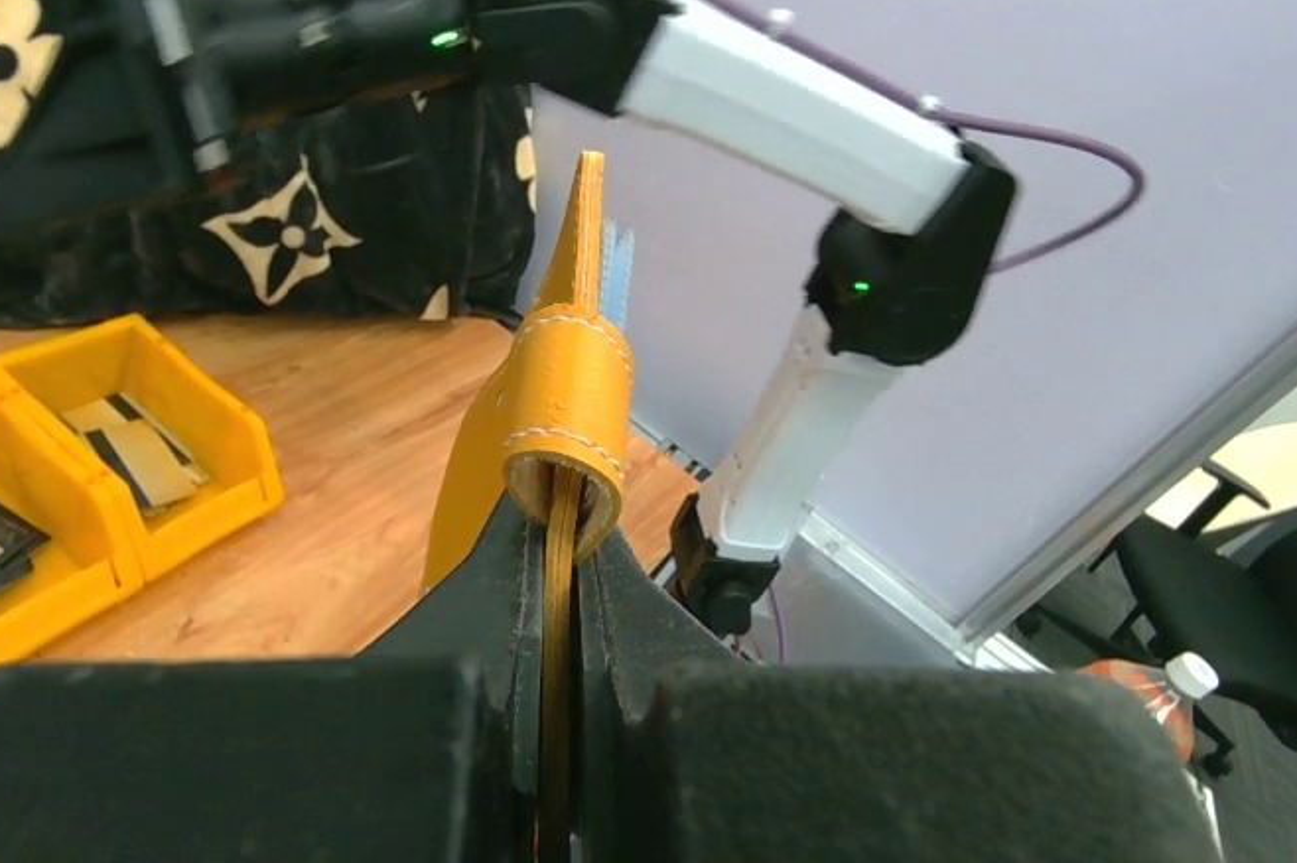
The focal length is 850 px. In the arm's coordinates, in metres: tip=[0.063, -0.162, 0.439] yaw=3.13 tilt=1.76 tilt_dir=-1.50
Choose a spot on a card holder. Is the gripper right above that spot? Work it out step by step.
Card holder: at (564, 400)
Where the gripper would land: below the picture
Error right in the picture ≈ -0.016 m
Error up in the picture ≈ -0.021 m (measured parallel to the ground, though from here the point appears above the landing spot)
Picture right, in the arm's axes = (cos(yaw), sin(yaw)) = (cos(3.13), sin(3.13)) = (-1.000, 0.012)
Picture up, in the arm's axes = (-sin(yaw), cos(yaw)) = (-0.012, -1.000)
Move = error right × picture right + error up × picture up = -0.016 × (-1.000, 0.012) + (-0.021) × (-0.012, -1.000) = (0.016, 0.021) m
Goal = tip + move = (0.063, -0.162) + (0.016, 0.021) = (0.079, -0.141) m
Length of the move = √(0.016² + 0.021²) = 0.026 m
Lined up (within 0.02 m)? 0.026 ≥ 0.02, so no
